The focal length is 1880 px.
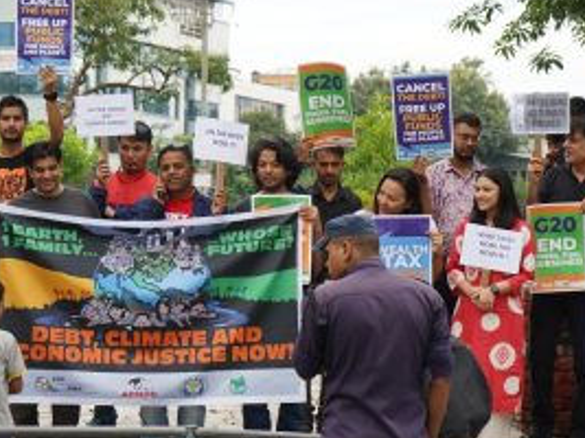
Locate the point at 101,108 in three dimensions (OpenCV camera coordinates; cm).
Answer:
(-119, -69, 1170)

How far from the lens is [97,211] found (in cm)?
1160

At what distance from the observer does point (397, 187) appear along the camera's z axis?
35.7 feet

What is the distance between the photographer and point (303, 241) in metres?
11.3

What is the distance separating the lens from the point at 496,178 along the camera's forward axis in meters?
11.3

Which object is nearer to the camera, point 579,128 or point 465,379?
point 465,379

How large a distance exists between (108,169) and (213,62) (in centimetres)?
5790

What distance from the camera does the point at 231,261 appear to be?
11.3 m

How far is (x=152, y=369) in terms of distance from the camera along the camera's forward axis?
443 inches

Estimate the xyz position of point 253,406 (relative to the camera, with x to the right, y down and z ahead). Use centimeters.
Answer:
(-24, 115, 1152)

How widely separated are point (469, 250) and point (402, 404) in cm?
345

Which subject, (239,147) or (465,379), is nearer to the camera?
(465,379)

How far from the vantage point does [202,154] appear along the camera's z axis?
11549 mm

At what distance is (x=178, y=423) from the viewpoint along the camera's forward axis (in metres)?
11.9

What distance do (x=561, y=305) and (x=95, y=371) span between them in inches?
118

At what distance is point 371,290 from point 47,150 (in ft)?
13.3

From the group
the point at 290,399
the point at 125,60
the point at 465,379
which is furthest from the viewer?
the point at 125,60

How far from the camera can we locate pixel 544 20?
19626 millimetres

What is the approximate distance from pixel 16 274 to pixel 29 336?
14.9 inches

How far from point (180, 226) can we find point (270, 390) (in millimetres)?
1120

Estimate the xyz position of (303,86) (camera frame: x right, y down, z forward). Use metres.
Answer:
(0.07, -0.83, 11.81)

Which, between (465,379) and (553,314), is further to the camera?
(553,314)

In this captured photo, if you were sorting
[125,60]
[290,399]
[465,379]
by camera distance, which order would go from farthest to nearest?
[125,60] → [290,399] → [465,379]
